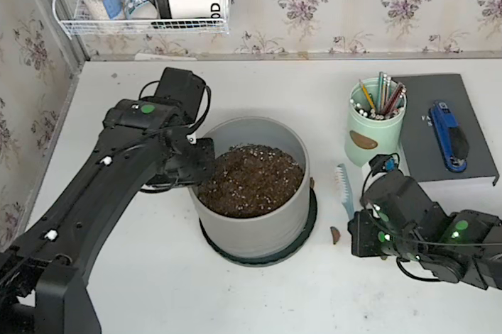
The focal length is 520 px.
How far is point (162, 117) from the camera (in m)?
0.59
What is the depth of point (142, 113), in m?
0.60
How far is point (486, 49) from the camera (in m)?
1.27
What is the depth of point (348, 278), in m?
0.89
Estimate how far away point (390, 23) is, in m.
1.22
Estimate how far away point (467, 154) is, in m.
0.96
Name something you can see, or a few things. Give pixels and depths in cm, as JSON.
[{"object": "grey notebook", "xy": [444, 140], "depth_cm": 101.0}]
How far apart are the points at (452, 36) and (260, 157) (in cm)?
58.8
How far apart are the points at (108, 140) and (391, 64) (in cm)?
81.5
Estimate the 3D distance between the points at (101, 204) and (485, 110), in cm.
86.0
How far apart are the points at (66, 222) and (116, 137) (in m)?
0.12
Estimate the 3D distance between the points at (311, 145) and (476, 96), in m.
0.38
